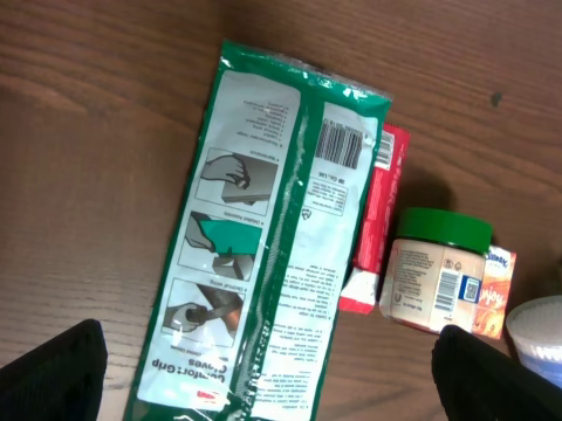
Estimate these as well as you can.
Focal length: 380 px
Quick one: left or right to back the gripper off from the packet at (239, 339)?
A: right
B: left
A
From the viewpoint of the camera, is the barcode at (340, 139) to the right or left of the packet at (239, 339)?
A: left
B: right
B
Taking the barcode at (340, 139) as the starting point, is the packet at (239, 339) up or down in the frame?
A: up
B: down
B
